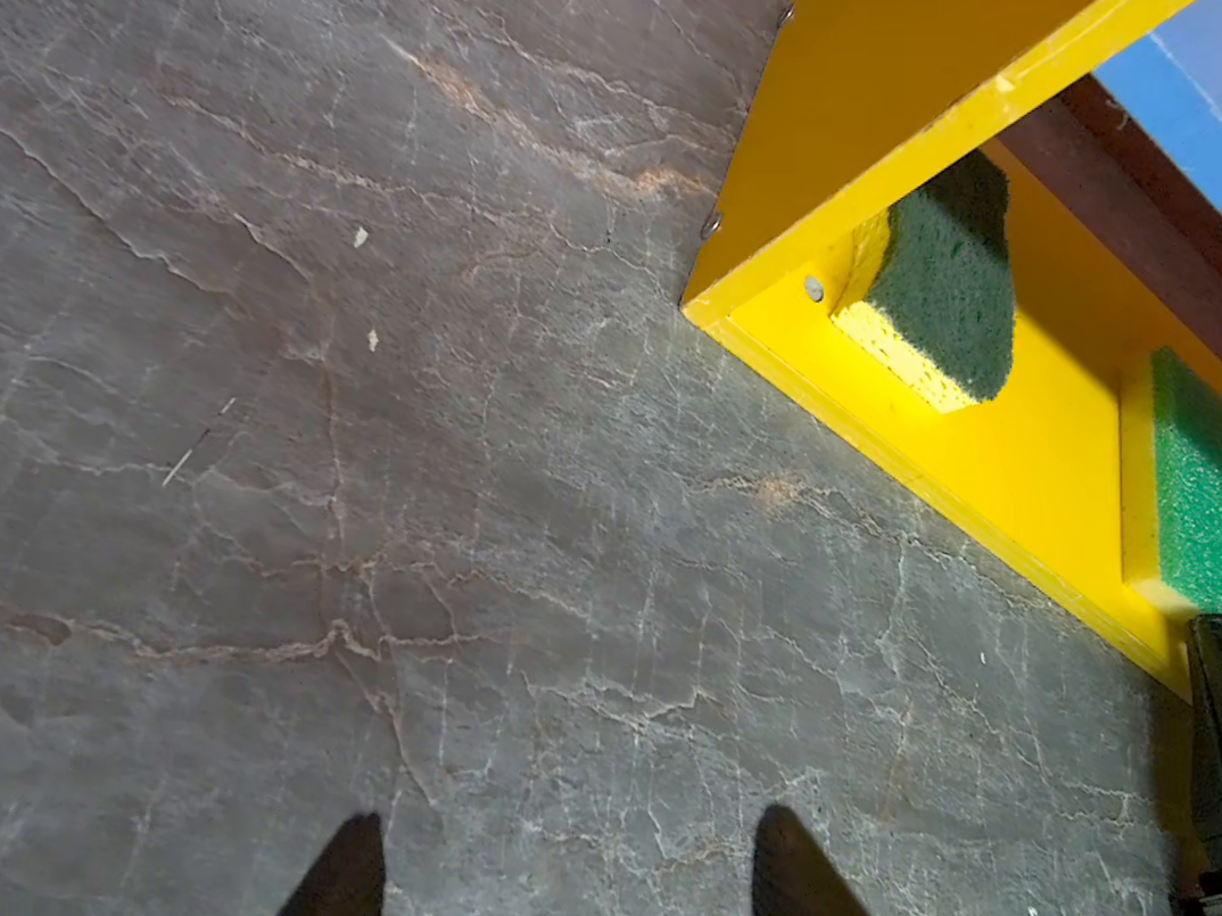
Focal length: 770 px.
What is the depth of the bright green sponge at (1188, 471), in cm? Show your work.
Physical size ≈ 11.7 cm
Edge pixels: (1183, 363), (1196, 613)
Apparent size = sqrt((1196 - 1183)^2 + (613 - 363)^2) = 250 px
Depth = focal length * physical size / apparent size = 770 * 11.7 / 250 = 36.0 cm
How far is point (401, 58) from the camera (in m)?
0.243
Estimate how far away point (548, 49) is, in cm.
27.5
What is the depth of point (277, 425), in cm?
19.2
